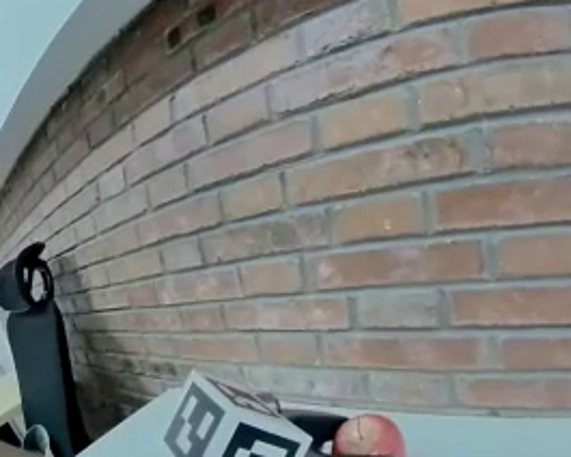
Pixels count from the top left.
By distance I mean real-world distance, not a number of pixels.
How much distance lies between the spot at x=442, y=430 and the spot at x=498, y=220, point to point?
Approx. 27.0 cm.
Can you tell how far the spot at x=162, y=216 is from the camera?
Approx. 59.5 cm.
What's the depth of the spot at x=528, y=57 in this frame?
Approx. 25.6 cm.
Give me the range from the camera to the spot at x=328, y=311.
Approx. 42.5 cm.
